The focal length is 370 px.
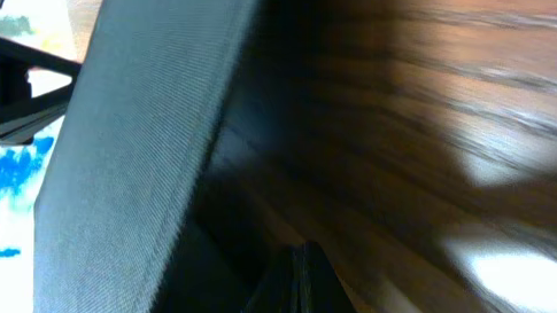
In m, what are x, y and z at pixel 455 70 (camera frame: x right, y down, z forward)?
(0.031, -0.015, 0.062)

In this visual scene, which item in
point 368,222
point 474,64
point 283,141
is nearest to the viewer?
point 474,64

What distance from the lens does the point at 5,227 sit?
1.167 meters

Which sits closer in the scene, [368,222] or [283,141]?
[368,222]

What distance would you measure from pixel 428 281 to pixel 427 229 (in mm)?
12

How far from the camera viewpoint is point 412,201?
0.256 feet

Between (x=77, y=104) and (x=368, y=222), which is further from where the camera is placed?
(x=77, y=104)

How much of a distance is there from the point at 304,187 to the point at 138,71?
0.208 feet

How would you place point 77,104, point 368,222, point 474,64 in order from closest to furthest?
1. point 474,64
2. point 368,222
3. point 77,104

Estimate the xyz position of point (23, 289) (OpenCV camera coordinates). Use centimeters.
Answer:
(-80.9, 42.2, 123.7)

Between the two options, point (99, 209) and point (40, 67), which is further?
point (40, 67)

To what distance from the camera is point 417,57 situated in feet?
0.225

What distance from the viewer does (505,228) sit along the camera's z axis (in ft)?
0.201

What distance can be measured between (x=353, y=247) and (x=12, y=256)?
1413mm

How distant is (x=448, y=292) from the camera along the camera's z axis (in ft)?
0.248

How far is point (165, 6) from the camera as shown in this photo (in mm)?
110

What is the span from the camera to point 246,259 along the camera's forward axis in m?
0.171

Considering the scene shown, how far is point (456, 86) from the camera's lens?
6.3cm

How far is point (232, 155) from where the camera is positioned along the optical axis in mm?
158

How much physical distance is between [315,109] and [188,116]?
0.124ft

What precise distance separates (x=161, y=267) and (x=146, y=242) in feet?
0.035

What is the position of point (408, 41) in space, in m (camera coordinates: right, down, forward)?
(0.025, -0.022, 0.069)

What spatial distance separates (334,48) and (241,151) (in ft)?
0.238
